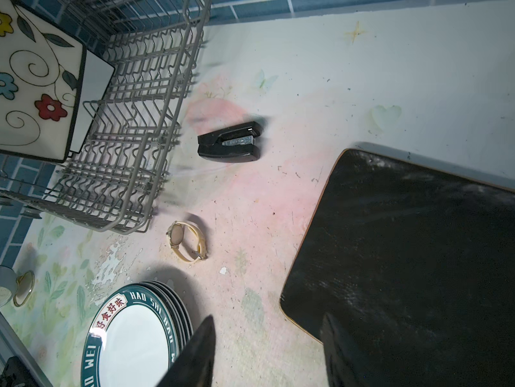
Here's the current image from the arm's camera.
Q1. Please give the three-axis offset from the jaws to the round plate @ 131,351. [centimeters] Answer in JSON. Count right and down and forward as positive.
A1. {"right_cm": -19.3, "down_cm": 23.3, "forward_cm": 12.5}

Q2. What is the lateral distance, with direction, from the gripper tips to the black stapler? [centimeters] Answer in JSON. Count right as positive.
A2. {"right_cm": -5.6}

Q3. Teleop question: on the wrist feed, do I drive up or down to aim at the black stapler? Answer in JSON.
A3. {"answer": "up"}

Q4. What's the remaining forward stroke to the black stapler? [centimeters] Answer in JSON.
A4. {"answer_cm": 25.9}

